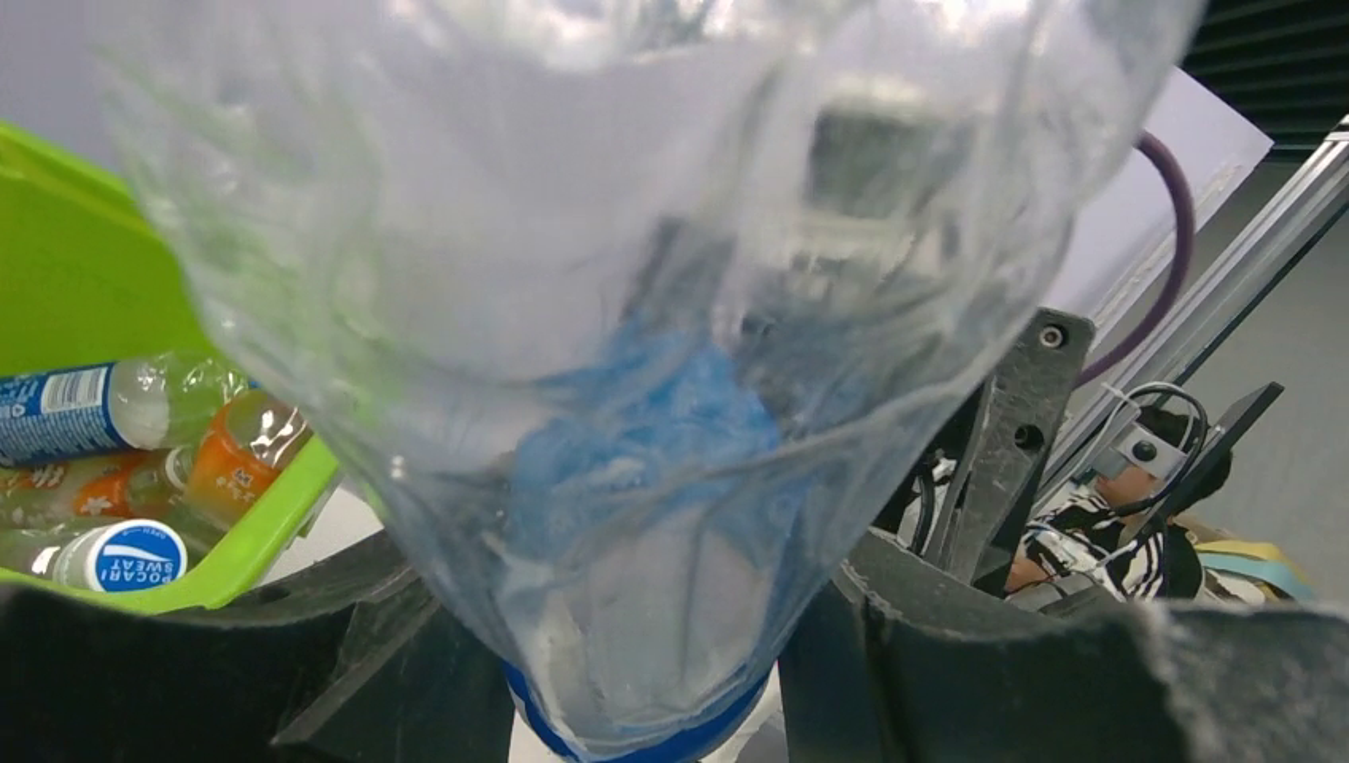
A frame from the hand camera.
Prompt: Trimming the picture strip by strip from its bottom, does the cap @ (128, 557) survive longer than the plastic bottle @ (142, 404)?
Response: no

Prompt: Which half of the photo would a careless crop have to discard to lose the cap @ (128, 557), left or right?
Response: left

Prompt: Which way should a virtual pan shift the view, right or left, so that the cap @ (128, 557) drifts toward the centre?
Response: left

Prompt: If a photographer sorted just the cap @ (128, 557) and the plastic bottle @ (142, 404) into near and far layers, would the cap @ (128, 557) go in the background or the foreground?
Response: the foreground

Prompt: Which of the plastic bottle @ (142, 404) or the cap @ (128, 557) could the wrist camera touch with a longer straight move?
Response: the plastic bottle

